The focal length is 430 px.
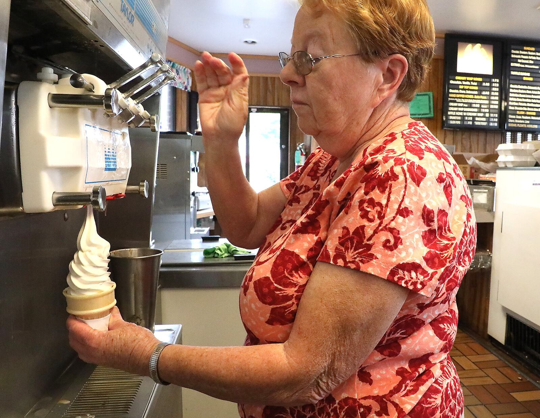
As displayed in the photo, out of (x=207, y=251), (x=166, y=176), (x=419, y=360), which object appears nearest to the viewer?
(x=419, y=360)

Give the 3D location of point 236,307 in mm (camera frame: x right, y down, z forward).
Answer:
(-132, 389, 1697)

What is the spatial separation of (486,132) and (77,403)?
18.0 feet

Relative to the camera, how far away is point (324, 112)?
804mm

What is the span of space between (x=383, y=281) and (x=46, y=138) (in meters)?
0.55

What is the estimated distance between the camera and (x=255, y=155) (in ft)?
20.7

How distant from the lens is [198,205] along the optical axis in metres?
4.43

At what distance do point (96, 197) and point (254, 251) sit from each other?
49.9 inches

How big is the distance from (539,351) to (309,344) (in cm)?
288

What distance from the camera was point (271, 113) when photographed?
624 centimetres

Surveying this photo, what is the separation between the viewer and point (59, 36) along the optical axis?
2.32ft

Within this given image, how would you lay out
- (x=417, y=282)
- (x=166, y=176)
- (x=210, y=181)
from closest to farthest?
(x=417, y=282)
(x=210, y=181)
(x=166, y=176)

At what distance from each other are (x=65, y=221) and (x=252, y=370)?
582 mm

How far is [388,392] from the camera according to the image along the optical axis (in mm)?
746

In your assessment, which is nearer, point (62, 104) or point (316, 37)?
point (62, 104)

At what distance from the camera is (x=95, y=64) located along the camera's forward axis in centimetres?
92

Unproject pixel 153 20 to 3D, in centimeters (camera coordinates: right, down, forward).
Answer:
(-28, -44, 101)

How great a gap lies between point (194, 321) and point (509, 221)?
2.37m

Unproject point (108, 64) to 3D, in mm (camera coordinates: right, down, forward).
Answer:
(-351, -314, 929)

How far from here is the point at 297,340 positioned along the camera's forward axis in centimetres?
68

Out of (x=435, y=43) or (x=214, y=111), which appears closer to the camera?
(x=435, y=43)

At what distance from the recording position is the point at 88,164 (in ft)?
2.40

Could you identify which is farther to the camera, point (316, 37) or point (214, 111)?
point (214, 111)
